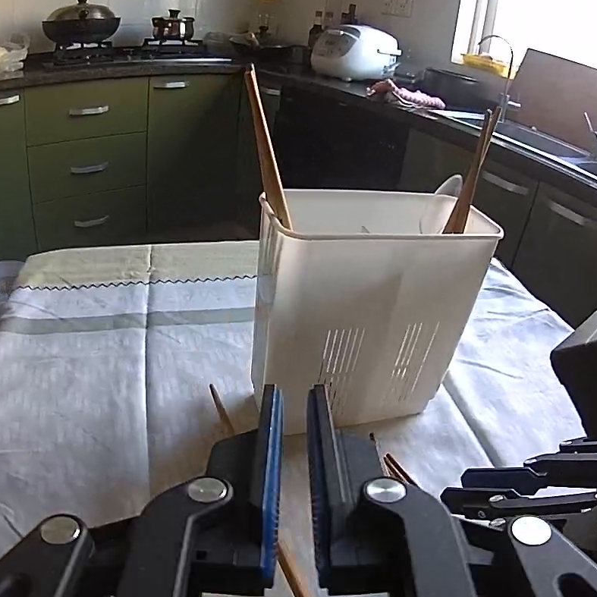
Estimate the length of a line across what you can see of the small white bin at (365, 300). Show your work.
Actual span ≈ 16.0 cm
Edges: (369, 421), (383, 193)
Span in pixels = √((383 - 369)² + (421 - 193)²) = 228 px
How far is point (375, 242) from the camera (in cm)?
23.6
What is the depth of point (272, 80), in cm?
158.1
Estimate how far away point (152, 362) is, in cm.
36.0
